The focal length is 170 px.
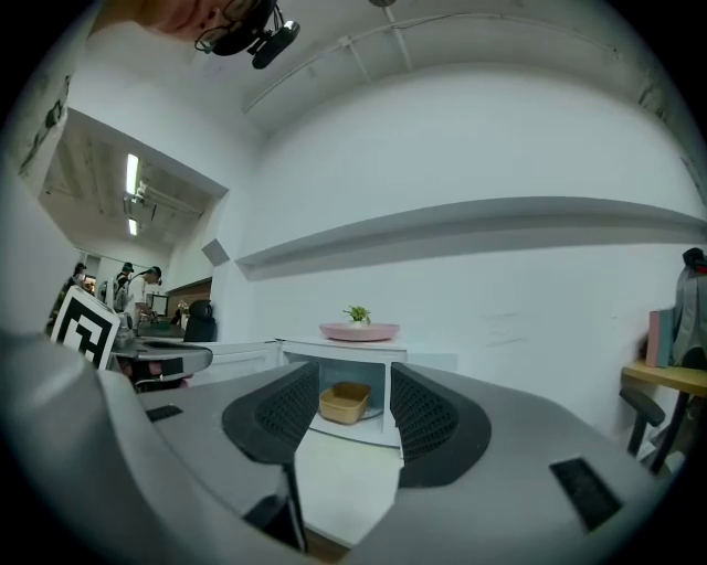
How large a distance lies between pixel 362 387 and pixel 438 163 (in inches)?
36.22

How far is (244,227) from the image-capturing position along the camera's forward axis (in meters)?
1.23

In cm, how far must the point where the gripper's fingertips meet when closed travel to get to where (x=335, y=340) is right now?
33.9

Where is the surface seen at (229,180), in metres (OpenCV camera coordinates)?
(-1.137, -0.925, 1.181)

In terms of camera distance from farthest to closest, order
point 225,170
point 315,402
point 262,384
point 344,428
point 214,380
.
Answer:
point 225,170
point 344,428
point 214,380
point 315,402
point 262,384

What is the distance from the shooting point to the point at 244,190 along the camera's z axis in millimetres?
1310

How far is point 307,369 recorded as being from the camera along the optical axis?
0.10 meters

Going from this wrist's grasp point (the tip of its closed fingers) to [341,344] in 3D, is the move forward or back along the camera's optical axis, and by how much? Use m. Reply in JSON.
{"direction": "forward", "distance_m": 0.271}

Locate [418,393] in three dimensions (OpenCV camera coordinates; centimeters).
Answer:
(3.5, 6.0, 7.5)

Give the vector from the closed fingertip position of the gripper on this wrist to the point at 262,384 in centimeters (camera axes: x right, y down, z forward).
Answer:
(-3.9, 0.0, -3.7)

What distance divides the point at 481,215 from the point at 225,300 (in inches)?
66.60

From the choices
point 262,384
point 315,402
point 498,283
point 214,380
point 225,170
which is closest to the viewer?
point 262,384

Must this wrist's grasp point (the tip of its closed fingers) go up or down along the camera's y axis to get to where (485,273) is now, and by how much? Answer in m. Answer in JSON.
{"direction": "up", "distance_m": 0.084}

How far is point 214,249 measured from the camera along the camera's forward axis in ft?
3.83

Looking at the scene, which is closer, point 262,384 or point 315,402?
point 262,384

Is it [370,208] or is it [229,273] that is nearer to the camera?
[370,208]

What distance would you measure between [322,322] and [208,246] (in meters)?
1.24

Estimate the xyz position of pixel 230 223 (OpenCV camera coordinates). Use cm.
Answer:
(-102.9, -48.2, 117.1)

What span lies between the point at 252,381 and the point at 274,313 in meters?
1.15

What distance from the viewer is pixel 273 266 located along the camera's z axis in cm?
118.0

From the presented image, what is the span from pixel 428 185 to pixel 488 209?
0.27m

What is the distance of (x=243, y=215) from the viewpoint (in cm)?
128.2

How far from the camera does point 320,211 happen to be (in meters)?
0.83

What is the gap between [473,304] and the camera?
59.0 cm

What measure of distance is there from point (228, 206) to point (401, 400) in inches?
66.73

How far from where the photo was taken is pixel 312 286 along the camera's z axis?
0.97 metres

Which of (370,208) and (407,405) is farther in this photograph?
(370,208)
